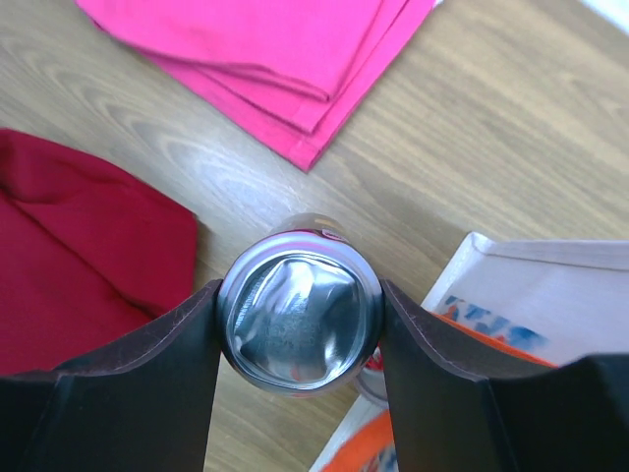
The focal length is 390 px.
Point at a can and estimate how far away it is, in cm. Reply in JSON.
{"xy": [300, 310], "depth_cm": 12.0}
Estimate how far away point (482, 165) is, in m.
0.33
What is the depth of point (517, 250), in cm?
26.0
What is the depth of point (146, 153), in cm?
32.5
